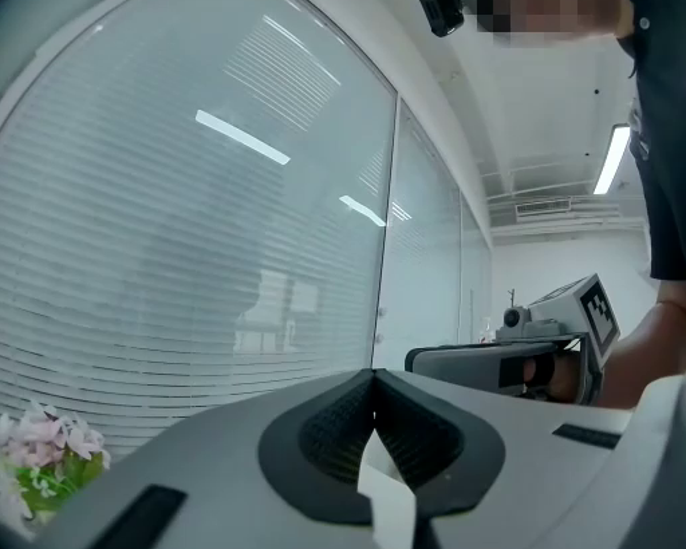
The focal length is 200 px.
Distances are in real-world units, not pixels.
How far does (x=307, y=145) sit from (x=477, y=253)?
2.127 m

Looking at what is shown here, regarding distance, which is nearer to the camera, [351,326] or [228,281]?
[228,281]

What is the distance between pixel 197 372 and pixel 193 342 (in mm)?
64

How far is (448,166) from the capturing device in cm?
132.0

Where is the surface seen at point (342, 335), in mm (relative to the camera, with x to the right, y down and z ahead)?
(-4, 187, 609)

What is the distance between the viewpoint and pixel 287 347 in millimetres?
492

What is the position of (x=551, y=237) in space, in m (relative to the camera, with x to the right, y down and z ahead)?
(3.514, -0.631, 2.351)

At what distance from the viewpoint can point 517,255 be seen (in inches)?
107.45

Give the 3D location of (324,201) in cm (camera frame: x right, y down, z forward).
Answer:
(-5.5, -21.2, 57.0)

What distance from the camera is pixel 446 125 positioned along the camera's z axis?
1.392 metres

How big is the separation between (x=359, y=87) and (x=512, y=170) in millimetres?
2816

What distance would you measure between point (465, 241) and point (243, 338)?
1765mm

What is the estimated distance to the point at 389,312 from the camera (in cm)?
74.2

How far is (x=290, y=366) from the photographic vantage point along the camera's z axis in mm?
493

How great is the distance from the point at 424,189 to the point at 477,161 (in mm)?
2225

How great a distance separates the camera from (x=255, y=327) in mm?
440

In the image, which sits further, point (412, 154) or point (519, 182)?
point (519, 182)

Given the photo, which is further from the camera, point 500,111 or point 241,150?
point 500,111

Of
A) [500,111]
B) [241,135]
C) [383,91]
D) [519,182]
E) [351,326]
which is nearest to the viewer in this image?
[241,135]

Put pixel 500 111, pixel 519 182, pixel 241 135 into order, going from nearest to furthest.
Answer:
pixel 241 135
pixel 500 111
pixel 519 182

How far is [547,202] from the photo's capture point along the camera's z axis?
2101 millimetres

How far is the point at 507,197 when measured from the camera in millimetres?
2591

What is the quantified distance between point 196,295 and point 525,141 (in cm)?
324.8
